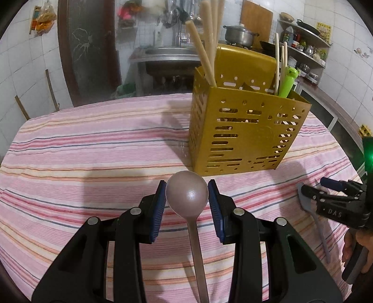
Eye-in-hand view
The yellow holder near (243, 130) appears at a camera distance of 0.151 metres.
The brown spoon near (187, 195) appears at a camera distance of 0.110 metres.
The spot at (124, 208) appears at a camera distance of 0.161 metres.
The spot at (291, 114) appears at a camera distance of 0.140 metres.
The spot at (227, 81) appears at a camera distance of 0.181 metres.
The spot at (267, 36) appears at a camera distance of 1.073 metres.
